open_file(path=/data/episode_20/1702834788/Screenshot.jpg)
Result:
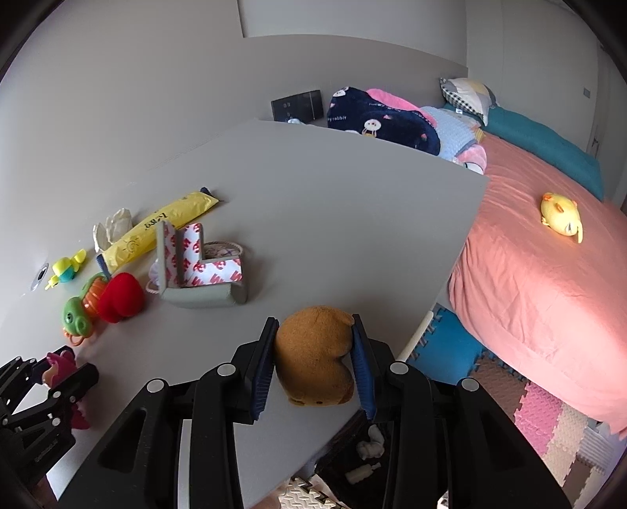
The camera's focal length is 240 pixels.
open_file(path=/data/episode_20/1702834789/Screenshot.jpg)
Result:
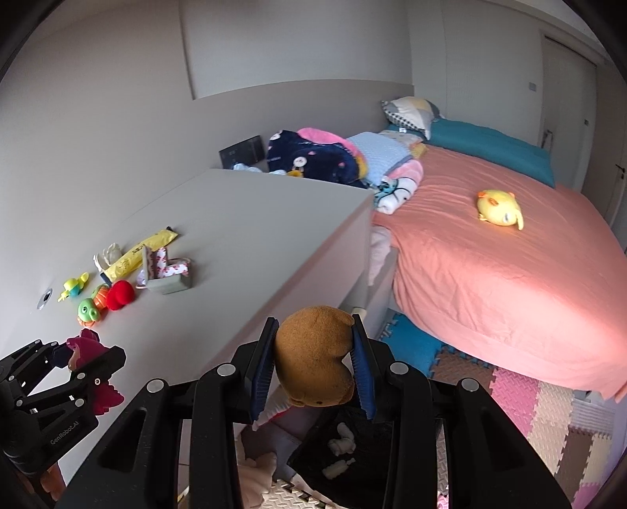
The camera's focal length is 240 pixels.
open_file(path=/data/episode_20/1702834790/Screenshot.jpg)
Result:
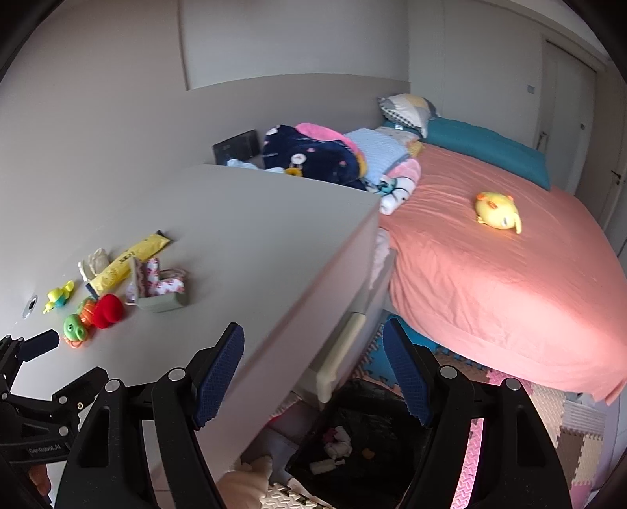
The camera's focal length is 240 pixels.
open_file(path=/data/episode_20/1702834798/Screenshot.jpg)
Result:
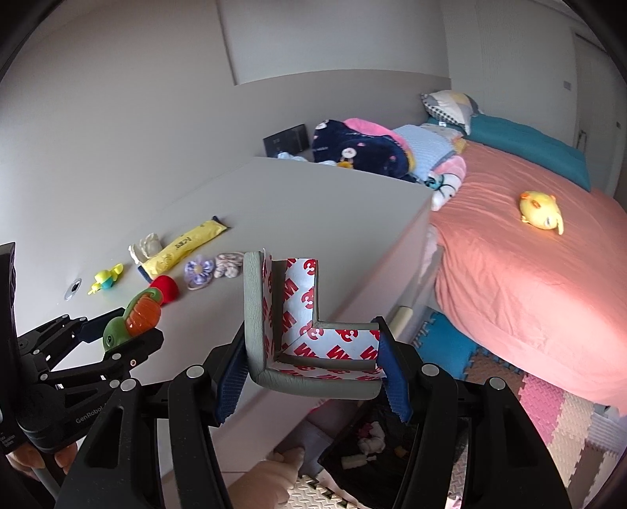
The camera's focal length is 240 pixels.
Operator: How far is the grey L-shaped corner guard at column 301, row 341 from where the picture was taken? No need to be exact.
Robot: About 10 cm from the camera.
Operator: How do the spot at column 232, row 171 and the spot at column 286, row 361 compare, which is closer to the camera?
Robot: The closer one is the spot at column 286, row 361.
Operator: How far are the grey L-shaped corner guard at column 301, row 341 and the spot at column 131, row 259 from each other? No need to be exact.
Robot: The distance is about 41 cm.
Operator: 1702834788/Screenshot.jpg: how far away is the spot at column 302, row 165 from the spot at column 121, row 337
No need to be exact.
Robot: I'd say 27 cm.
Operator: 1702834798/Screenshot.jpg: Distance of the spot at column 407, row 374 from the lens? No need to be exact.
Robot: That's 7 cm.
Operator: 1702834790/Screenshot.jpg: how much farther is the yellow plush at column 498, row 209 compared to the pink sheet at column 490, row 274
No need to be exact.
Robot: The yellow plush at column 498, row 209 is 10 cm farther back.
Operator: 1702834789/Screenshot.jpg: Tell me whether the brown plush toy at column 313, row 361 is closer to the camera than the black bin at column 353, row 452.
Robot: Yes.
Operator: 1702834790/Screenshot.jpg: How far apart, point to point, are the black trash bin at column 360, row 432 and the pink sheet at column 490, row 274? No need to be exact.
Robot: Around 67 cm.
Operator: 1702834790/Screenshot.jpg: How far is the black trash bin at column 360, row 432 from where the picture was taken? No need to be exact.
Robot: Approximately 65 cm.
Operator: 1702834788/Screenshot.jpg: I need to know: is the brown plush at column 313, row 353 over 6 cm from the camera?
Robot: Yes.
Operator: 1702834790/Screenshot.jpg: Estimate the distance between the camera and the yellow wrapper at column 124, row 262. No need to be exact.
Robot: Estimated at 25 cm.
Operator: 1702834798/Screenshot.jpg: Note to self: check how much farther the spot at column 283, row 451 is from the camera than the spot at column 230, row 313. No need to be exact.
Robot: by 42 cm
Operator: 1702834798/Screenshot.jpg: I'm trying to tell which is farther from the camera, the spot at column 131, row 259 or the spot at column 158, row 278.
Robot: The farther one is the spot at column 131, row 259.
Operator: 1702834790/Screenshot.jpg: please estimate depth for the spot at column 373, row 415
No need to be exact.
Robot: Close to 69 cm.
